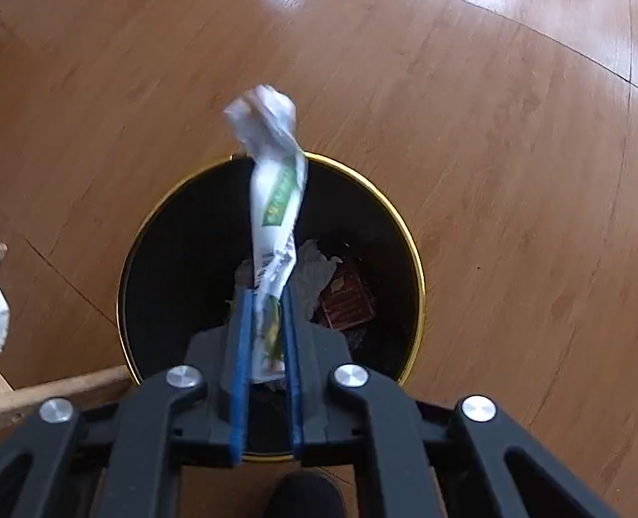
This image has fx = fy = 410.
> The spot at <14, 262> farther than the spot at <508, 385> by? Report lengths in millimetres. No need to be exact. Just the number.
123
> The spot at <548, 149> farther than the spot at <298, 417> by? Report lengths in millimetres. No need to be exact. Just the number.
467
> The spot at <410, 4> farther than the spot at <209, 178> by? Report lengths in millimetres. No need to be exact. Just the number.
293
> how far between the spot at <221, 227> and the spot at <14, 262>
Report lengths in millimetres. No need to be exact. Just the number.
512
